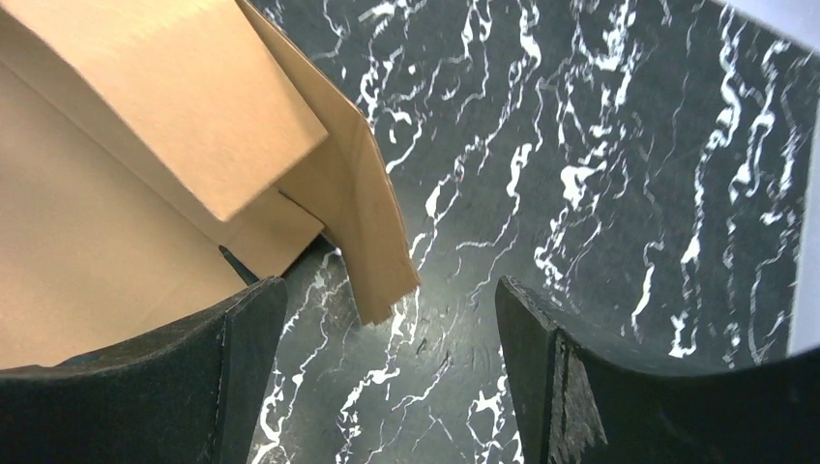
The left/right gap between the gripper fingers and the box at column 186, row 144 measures 65 mm to the left.
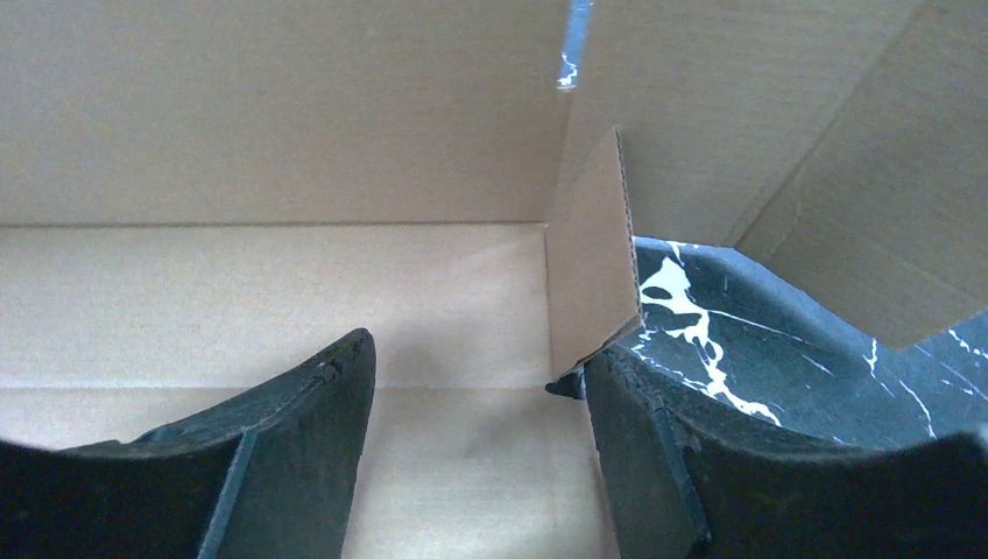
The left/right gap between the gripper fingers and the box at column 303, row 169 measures 54 mm to the left.
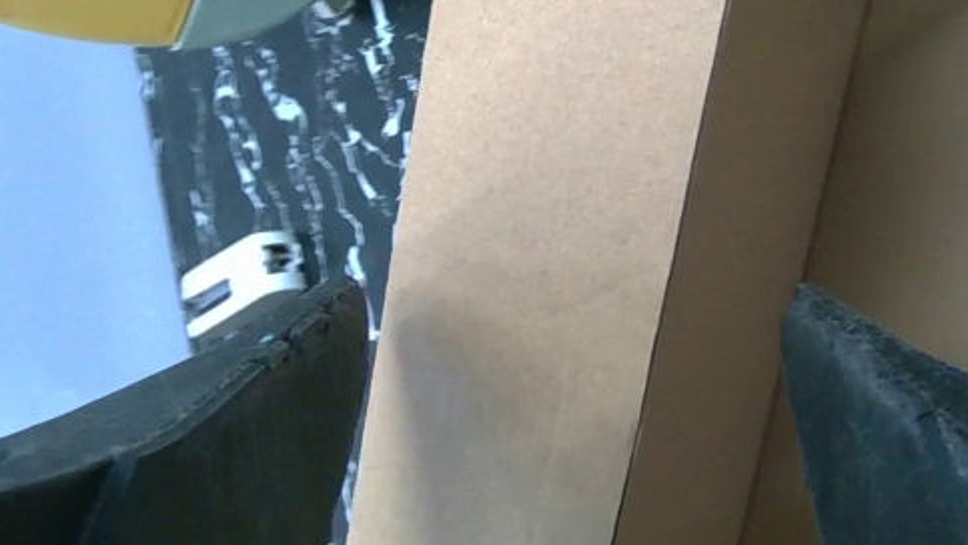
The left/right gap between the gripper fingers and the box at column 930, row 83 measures 111 mm to the right.
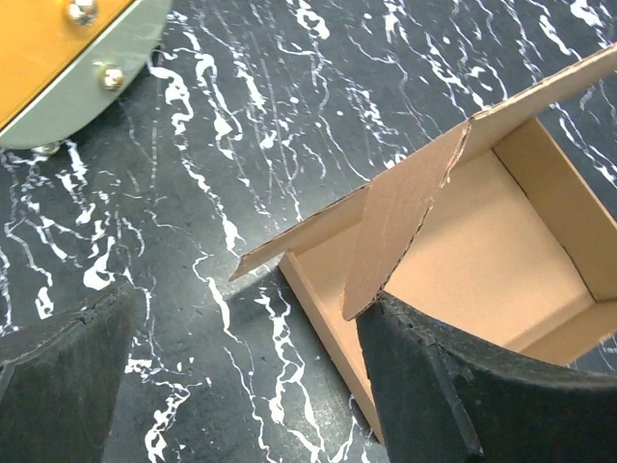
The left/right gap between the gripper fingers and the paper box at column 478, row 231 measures 225 mm to the right.
